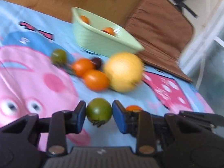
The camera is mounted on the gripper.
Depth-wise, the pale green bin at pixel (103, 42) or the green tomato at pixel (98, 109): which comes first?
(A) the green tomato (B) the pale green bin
A

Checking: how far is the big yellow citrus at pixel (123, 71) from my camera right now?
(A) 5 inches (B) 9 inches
B

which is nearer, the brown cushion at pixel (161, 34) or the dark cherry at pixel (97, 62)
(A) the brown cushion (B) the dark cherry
B

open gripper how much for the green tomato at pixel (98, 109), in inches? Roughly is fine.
1 inch

